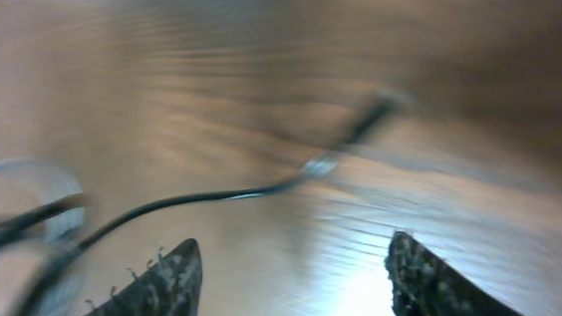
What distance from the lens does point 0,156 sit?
1.764 ft

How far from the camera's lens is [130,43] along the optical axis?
0.298 meters

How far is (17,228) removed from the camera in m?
0.497

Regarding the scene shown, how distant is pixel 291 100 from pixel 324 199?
0.062m

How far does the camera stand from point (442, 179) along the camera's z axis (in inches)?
5.78

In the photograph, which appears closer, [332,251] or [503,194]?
[503,194]

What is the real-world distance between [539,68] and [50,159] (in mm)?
493

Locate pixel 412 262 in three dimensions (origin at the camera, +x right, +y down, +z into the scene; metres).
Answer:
(0.036, 0.029, 0.088)

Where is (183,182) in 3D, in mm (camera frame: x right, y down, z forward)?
(-76, 20, 257)

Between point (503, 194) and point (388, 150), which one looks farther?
point (388, 150)

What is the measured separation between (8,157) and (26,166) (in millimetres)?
81

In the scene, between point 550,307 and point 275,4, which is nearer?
point 550,307

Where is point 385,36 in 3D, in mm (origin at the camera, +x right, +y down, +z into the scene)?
(52, -61, 160)

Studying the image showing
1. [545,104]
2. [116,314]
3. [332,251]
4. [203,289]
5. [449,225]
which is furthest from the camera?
[203,289]

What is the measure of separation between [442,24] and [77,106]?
1.230 ft

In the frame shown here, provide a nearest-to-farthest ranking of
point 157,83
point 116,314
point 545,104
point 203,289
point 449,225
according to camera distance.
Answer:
1. point 116,314
2. point 545,104
3. point 449,225
4. point 203,289
5. point 157,83

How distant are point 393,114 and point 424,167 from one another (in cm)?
3.0

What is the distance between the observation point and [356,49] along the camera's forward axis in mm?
170

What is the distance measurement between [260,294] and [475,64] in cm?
18.0

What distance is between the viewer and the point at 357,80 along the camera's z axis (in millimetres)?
170

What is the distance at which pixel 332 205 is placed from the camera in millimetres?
181

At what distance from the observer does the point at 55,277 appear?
0.416 m

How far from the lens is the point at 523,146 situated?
0.421ft
